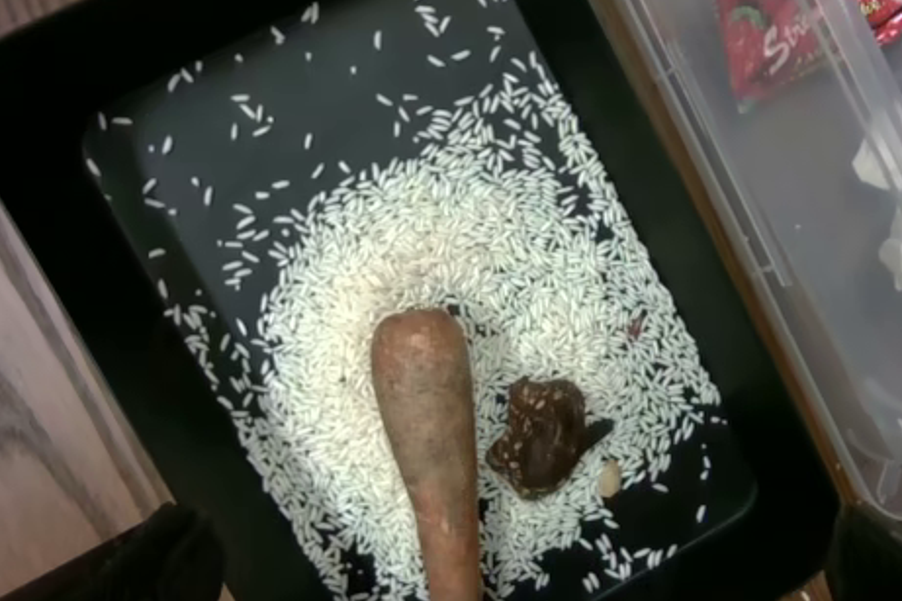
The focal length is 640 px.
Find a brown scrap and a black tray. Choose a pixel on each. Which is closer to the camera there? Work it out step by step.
Brown scrap: at (544, 435), depth ≈ 22.5 cm
Black tray: at (34, 96), depth ≈ 20.0 cm
Compare the depths: 20.0 < 22.5
Closer: black tray
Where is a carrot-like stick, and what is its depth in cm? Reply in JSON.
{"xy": [433, 451], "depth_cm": 21.0}
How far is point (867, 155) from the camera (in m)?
0.167
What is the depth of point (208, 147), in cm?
22.7
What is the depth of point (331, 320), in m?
0.231
